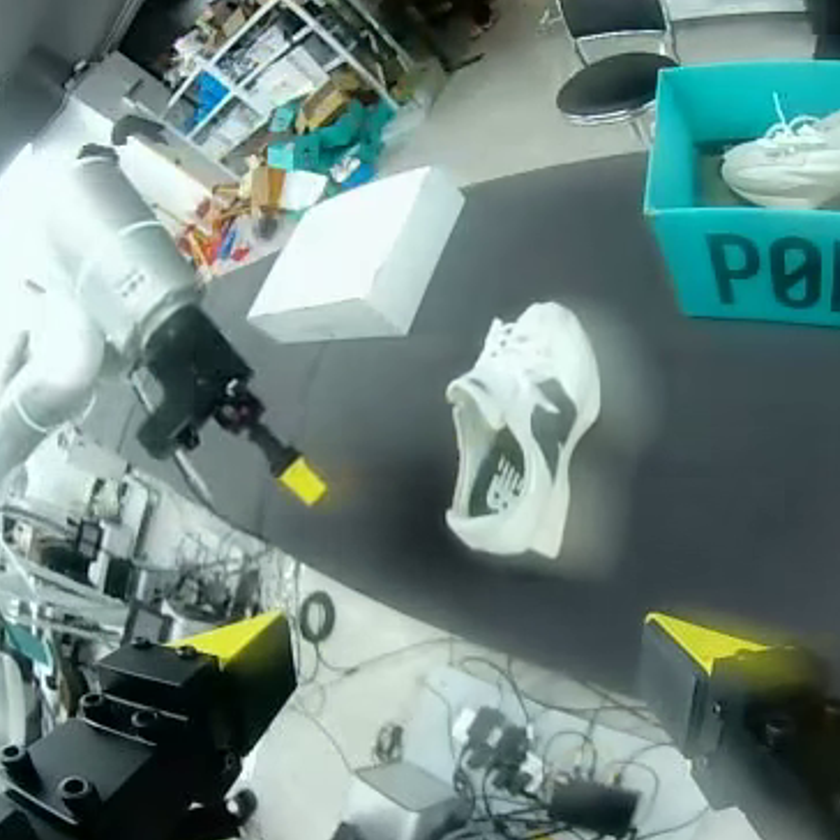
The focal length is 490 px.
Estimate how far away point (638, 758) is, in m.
0.877
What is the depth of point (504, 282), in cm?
65.8
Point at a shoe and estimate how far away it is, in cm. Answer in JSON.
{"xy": [527, 400], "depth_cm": 46.5}
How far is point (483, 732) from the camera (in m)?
1.045
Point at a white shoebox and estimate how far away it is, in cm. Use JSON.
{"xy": [358, 261], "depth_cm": 70.0}
